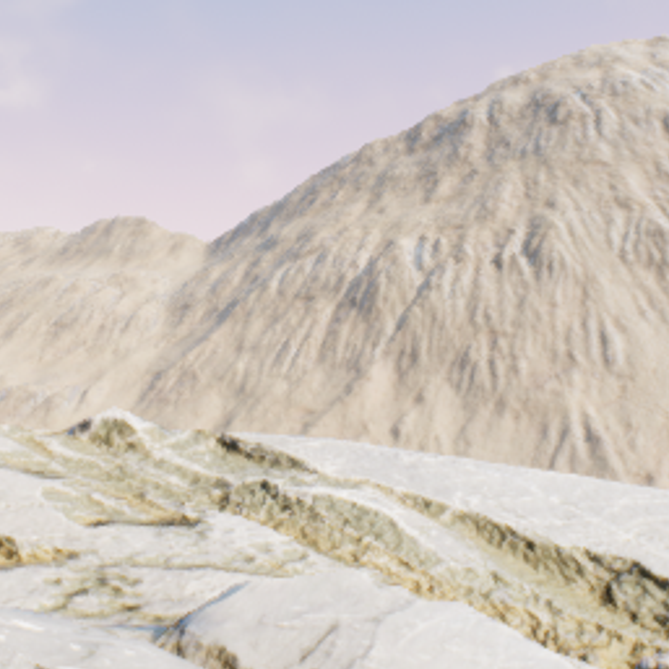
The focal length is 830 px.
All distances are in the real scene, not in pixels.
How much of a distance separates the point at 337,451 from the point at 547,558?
4299 millimetres

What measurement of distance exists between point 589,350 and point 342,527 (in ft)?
136

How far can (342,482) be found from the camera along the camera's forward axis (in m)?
16.6

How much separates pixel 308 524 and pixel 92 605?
15.6ft

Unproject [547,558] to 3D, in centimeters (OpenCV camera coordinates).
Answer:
(363, 370, 1613)

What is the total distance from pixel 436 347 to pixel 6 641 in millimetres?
52834

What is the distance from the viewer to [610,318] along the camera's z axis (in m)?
56.2

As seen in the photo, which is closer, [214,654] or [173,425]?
[214,654]

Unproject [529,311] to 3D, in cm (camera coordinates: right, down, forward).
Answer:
(1300, -202, 5889)

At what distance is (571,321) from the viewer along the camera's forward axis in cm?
5669

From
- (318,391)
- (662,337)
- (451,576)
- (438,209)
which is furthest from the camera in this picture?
(438,209)

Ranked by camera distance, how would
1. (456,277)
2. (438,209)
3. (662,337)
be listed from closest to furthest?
1. (662,337)
2. (456,277)
3. (438,209)

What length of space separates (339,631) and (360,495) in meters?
6.03

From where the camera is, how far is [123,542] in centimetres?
1339

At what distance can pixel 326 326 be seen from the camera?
66316 millimetres

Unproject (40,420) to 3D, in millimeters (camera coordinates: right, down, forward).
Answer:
(-22684, 6296, 64583)

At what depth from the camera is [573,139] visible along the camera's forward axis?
77.1m

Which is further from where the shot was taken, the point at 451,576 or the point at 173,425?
the point at 173,425

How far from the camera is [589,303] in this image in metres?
57.7

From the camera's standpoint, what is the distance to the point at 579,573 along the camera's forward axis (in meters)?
16.0

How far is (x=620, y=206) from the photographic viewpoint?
2609 inches

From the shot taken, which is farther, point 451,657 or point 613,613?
point 613,613

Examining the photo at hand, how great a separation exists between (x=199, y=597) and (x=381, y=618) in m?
3.27
